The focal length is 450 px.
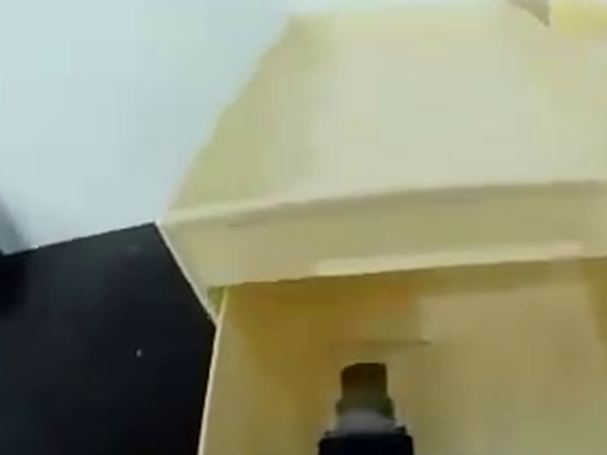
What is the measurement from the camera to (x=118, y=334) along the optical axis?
29.6 cm

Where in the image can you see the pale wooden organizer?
(411, 124)

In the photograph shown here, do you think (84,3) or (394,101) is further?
(84,3)

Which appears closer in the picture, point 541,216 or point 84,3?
point 541,216

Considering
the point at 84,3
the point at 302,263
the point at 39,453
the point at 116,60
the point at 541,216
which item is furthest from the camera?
the point at 116,60

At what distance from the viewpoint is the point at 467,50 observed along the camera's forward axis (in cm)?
16.1

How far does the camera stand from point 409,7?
24.0cm

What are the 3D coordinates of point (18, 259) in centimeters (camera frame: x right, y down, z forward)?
(-31.7, 1.9, 43.0)

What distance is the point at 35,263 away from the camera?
0.409 m

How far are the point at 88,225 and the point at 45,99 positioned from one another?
0.136 metres

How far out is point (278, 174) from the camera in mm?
111

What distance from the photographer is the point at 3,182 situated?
38.0cm

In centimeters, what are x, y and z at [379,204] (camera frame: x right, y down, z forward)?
(1.6, -0.5, 9.9)

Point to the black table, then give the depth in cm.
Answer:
(48,445), 23.5 cm

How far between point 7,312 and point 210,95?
0.274 meters

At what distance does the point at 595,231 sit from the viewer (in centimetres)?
9.3

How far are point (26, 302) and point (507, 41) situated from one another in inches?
16.43

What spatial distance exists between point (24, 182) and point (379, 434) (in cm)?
41.4

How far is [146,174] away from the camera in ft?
1.199
